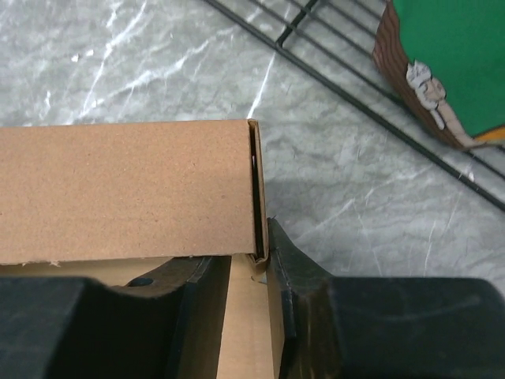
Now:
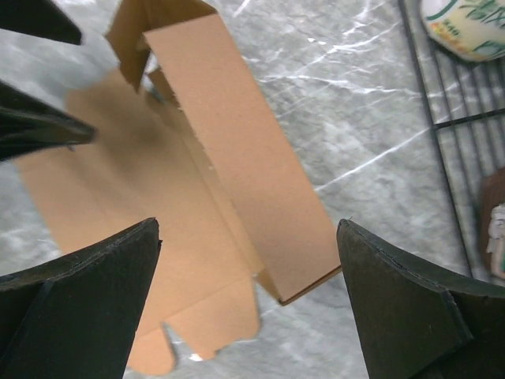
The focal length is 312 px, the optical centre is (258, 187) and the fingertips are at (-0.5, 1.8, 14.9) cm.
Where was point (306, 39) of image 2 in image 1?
[69, 61]
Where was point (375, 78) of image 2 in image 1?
[178, 45]
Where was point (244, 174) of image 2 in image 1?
out of view
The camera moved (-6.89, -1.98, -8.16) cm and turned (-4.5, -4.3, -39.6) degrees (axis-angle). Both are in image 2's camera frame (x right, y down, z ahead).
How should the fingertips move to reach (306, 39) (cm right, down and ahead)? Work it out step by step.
Match in image 1: (69, 61)
Lens distortion: small
Without the rotation = (69, 61) rotated by (4.5, 4.3, 39.6) degrees = (222, -50)
Shift in y = -50 - 39 = -89 px
Pixels from centre = -50 - 187 = -237 px
Depth = (focal length × move down - pixels from centre × move ahead) / shift = (312 × (-1.98) - (-237) × (-8.16)) / (-89) = (-617.76 - 1933.92) / (-89) = -2551.68 / (-89) = 28.7 cm
Right of the camera ≈ 4.5 cm
Down from the camera ≈ -13.8 cm
Offset = (right, down, depth) - fingertips = (4.5, -13.8, 28.7) - (-0.5, 1.8, 14.9) = (5.0, -15.6, 13.8) cm
Would the fingertips close on that exact spot? no
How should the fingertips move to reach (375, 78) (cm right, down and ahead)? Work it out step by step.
Match in image 1: (178, 45)
Lens distortion: small
Without the rotation = (178, 45) rotated by (4.5, 4.3, 39.6) degrees = (319, 5)
Shift in y = 5 - 78 = -73 px
Pixels from centre = 5 - 187 = -182 px
Depth = (focal length × move down - pixels from centre × move ahead) / shift = (312 × (-1.98) - (-182) × (-8.16)) / (-73) = (-617.76 - 1485.12) / (-73) = -2102.88 / (-73) = 28.8 cm
Right of the camera ≈ 11.0 cm
Down from the camera ≈ -10.2 cm
Offset = (right, down, depth) - fingertips = (11.0, -10.2, 28.8) - (-0.5, 1.8, 14.9) = (11.5, -12.0, 13.9) cm
Would the fingertips close on that exact spot? no
